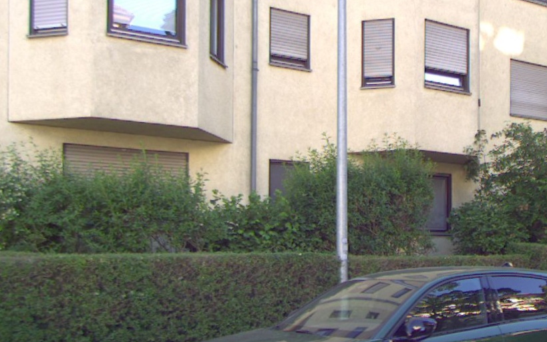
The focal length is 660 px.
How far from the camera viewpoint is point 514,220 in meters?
11.8

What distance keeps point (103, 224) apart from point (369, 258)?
373 cm

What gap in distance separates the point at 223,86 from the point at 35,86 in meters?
3.11

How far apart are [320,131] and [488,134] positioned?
4.53 metres

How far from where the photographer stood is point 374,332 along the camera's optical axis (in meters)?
4.42

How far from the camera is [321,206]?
1033cm

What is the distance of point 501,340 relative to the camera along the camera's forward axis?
4.74m

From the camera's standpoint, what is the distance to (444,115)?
1301 cm

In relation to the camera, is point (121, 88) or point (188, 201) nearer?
point (188, 201)

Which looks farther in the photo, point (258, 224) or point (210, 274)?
point (258, 224)

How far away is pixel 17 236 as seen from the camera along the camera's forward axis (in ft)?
28.5

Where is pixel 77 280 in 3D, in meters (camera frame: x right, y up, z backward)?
(-2.20, -1.19, -7.52)

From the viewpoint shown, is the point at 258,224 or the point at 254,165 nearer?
the point at 258,224

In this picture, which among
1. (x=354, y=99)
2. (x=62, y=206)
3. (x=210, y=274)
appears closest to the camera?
(x=210, y=274)

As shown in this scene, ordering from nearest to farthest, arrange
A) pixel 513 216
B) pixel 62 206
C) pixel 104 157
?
pixel 62 206
pixel 104 157
pixel 513 216

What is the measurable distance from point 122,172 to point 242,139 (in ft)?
7.32

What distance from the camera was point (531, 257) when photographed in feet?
35.8

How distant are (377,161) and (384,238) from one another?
1388 millimetres

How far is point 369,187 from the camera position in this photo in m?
10.8

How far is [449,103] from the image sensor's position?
42.9 feet

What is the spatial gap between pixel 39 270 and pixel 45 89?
3625 mm

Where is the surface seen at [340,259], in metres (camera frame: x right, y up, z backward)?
(0.95, -1.19, -9.12)

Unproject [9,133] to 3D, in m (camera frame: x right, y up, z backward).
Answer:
(-3.95, 0.52, -10.34)
